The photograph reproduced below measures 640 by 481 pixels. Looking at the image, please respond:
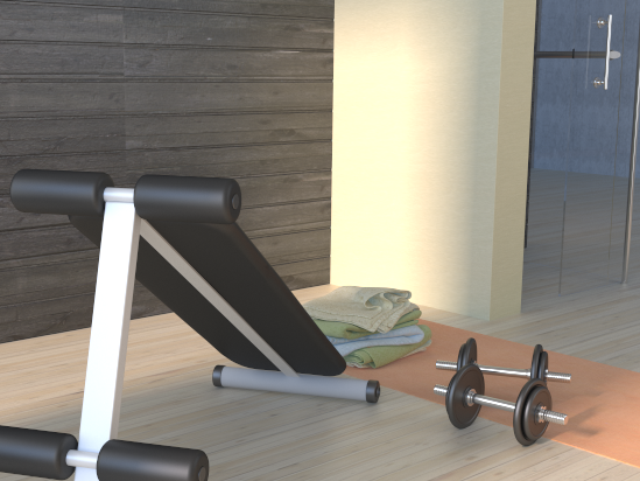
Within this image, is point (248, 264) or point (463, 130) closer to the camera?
point (248, 264)

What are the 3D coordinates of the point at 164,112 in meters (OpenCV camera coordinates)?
(-0.58, -0.47, 3.86)

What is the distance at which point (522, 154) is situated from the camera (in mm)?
3943

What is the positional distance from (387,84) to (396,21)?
9.9 inches

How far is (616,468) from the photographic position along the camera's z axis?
8.16 ft

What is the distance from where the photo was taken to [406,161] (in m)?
4.16

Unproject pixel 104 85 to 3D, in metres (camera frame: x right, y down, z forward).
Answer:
(-0.76, -0.55, 3.67)

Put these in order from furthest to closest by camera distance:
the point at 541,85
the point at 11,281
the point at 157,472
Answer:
the point at 541,85
the point at 11,281
the point at 157,472

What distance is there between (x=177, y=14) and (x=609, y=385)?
79.7 inches

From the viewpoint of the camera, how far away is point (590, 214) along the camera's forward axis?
437cm

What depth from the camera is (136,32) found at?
3.73 m

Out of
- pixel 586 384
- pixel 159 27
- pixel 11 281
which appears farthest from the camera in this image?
pixel 159 27

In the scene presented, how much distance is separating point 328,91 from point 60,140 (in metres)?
1.28

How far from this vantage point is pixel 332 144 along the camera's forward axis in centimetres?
446

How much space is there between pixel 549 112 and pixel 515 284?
3.89 ft

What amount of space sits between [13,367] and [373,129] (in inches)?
70.4

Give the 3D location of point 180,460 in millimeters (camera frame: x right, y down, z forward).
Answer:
(-236, 371, 1739)

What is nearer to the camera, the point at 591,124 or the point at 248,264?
the point at 248,264

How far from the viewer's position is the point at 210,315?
2.52 m

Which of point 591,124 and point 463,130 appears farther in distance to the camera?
point 591,124

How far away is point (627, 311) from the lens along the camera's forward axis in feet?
13.5

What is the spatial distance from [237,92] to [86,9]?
0.72m

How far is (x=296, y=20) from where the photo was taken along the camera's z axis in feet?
13.9
